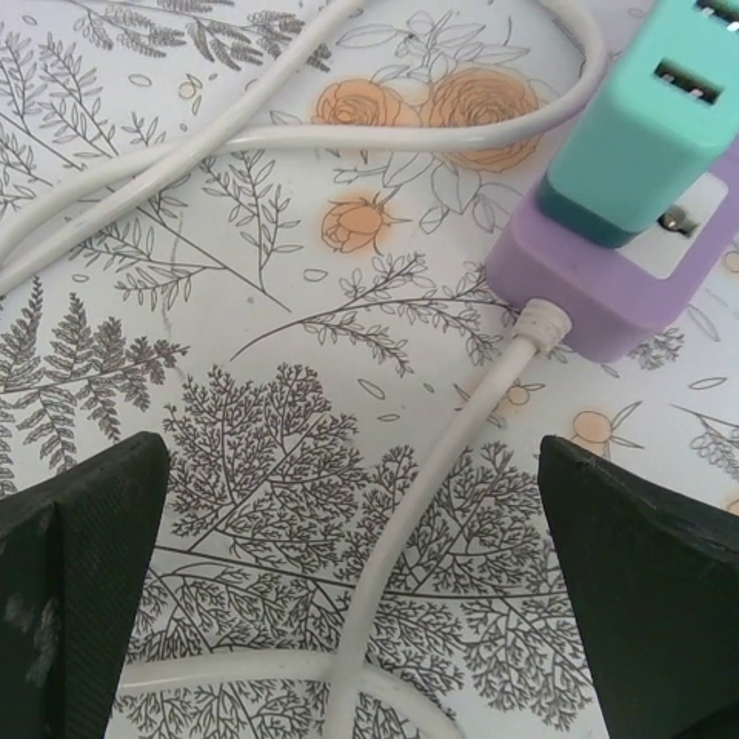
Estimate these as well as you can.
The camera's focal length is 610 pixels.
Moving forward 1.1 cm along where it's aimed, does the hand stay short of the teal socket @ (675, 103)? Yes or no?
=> yes
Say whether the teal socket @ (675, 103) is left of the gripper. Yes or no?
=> no
